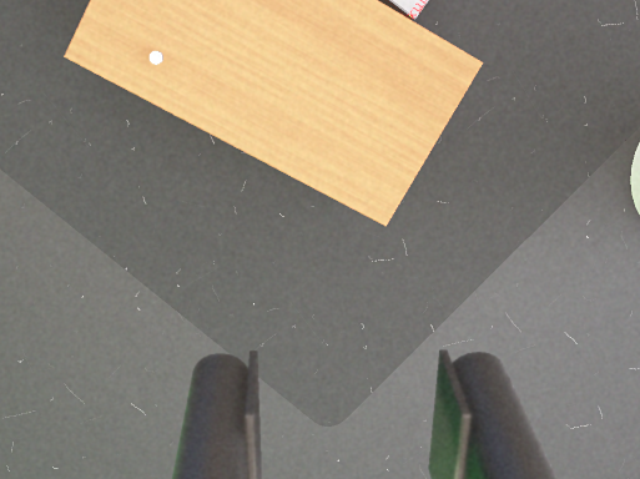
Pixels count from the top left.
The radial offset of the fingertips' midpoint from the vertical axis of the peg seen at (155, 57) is 63 millimeters.
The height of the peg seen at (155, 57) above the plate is 8 millimeters.
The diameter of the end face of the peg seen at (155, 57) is 5 millimeters.
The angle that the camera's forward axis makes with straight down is 18°.
